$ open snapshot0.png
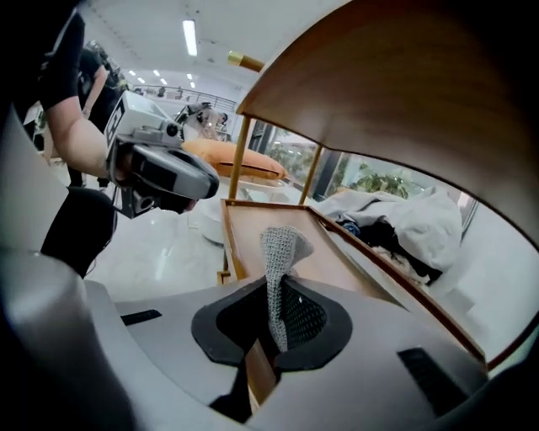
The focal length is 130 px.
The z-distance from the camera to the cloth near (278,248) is 3.8 inches.
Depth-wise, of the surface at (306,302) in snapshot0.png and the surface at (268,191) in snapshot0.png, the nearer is the surface at (306,302) in snapshot0.png.
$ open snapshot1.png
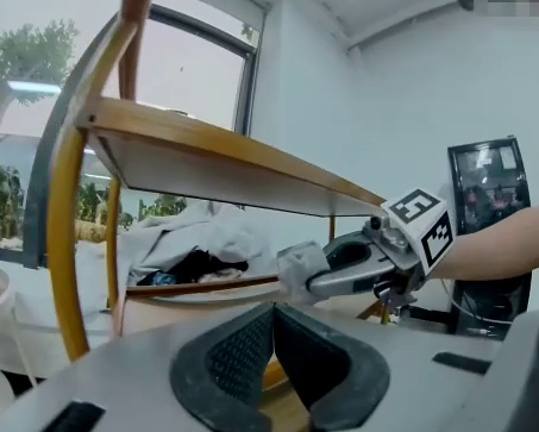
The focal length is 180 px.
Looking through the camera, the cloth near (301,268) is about 7.9 inches away.
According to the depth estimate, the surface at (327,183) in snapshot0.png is 37.4 inches from the camera.
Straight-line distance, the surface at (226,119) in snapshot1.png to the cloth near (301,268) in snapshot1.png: 40.0 inches.
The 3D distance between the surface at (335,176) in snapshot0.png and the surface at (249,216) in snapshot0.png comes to 35.6 inches.
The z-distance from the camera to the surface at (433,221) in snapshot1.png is 6.1 inches.
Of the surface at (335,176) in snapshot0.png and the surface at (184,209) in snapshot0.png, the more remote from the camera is the surface at (335,176) in snapshot0.png.
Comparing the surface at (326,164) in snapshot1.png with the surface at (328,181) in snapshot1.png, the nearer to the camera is the surface at (328,181) in snapshot1.png.
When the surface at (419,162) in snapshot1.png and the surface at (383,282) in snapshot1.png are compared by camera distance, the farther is the surface at (419,162) in snapshot1.png.
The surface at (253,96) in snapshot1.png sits 37.8 inches from the camera.
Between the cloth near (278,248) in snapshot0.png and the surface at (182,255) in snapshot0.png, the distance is 29.7 inches.
